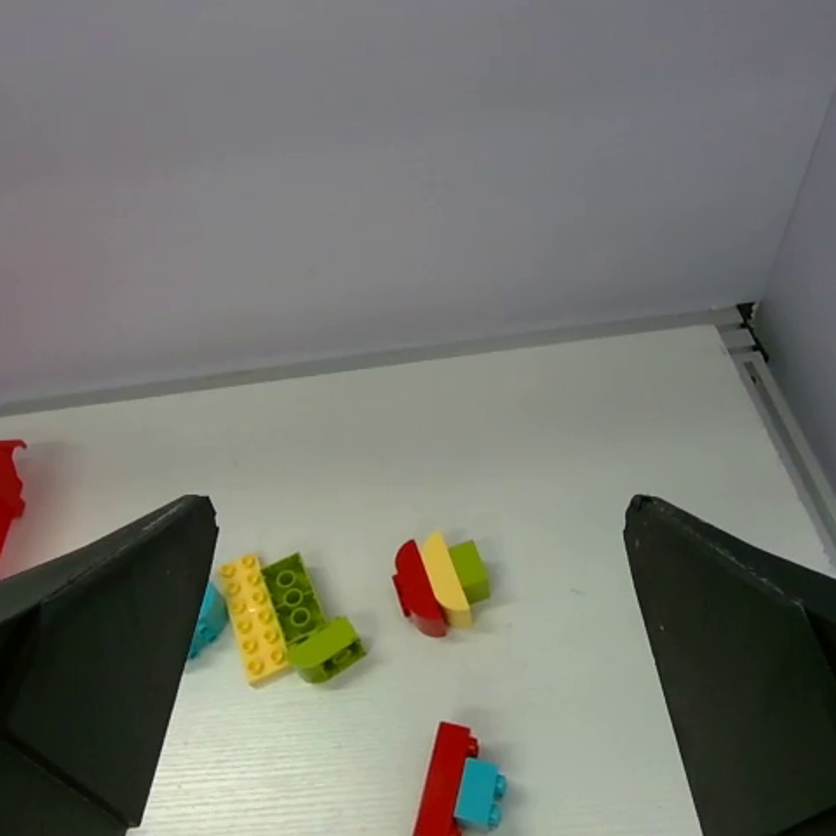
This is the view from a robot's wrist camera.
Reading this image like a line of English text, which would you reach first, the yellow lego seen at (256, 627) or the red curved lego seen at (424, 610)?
The yellow lego.
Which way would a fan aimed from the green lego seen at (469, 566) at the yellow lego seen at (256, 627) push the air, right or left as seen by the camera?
Left.
